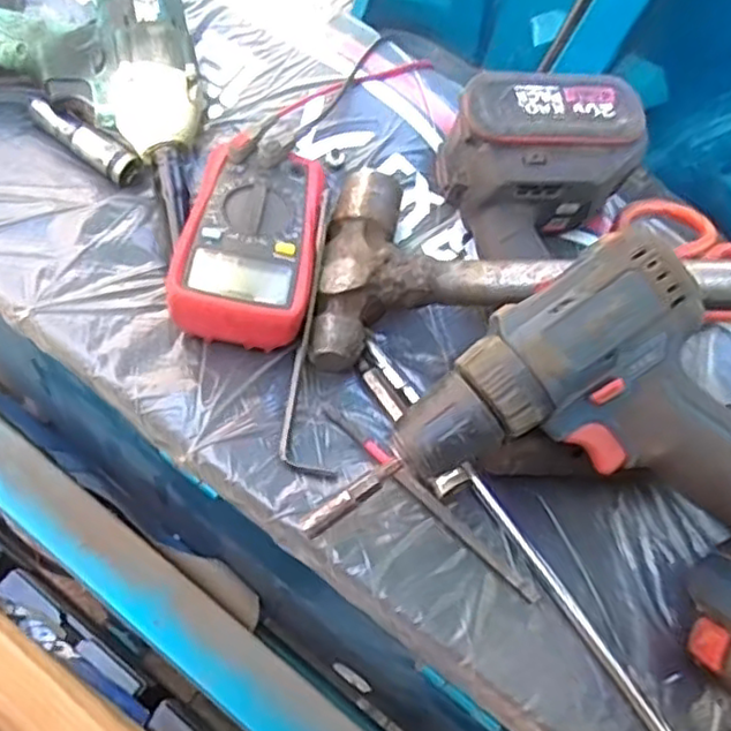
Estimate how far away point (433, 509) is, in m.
0.404
